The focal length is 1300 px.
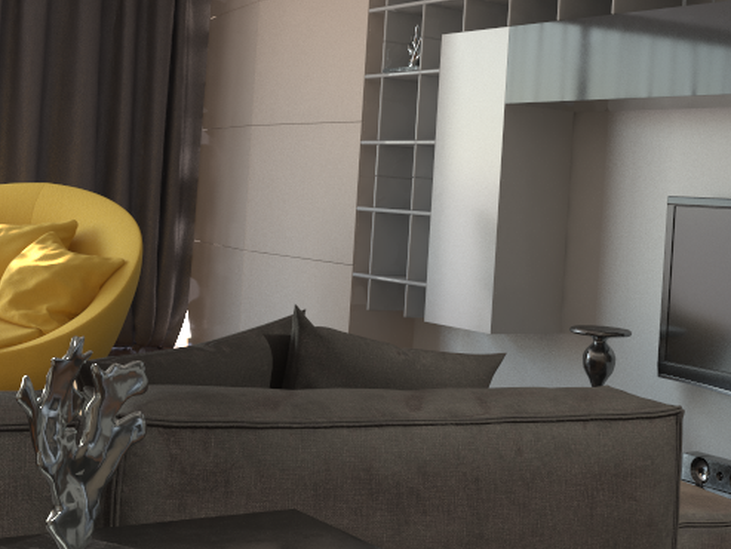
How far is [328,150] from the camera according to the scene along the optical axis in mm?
6589

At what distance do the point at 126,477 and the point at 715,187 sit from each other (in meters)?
3.38

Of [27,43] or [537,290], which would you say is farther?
[27,43]

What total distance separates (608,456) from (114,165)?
6074 mm

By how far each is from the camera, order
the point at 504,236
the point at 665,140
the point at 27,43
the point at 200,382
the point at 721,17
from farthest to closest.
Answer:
the point at 27,43 > the point at 504,236 > the point at 665,140 > the point at 721,17 > the point at 200,382

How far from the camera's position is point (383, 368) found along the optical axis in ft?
8.07

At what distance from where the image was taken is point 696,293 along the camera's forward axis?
4.76 m

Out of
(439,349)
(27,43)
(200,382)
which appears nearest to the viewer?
(200,382)

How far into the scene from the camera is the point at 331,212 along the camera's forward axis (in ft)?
21.5

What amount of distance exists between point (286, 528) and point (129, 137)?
20.9ft

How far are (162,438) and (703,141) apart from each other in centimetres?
340

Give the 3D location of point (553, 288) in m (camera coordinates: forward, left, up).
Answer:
(5.58, -0.81, -0.06)

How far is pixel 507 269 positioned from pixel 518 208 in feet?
0.85

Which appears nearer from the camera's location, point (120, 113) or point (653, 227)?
point (653, 227)

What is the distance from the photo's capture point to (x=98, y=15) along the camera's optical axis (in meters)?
7.76

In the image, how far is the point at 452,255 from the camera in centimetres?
565

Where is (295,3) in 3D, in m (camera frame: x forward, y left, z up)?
(6.92, 0.37, 1.44)

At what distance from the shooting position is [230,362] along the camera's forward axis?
240cm

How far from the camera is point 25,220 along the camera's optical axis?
245 inches

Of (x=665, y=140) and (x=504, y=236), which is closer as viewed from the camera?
(x=665, y=140)

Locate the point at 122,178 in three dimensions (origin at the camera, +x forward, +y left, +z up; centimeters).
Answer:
(797, 145, 58)

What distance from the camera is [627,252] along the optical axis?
527cm

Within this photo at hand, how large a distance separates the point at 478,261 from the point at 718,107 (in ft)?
4.03
